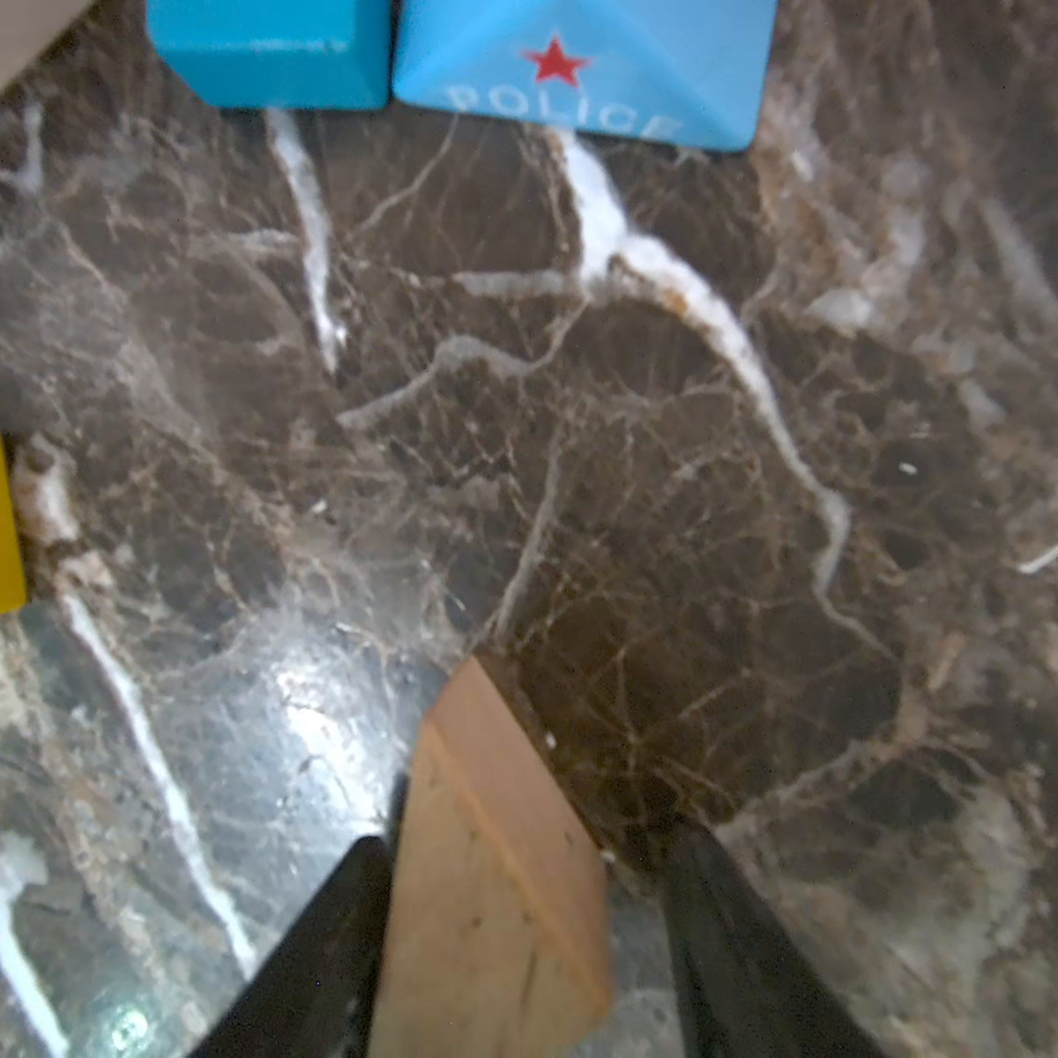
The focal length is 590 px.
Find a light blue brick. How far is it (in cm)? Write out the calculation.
Position in the image: (256, 53)
Endpoints: (160, 54), (390, 54)
Size in the image = 390 - 160 = 230 px
Real size ≈ 3.1 cm
Depth = focal length × real size / size in the image = 590 × 3.1 / 230 = 8.0 cm
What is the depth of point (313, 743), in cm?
10.1
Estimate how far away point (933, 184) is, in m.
0.09
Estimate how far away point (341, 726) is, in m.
0.10
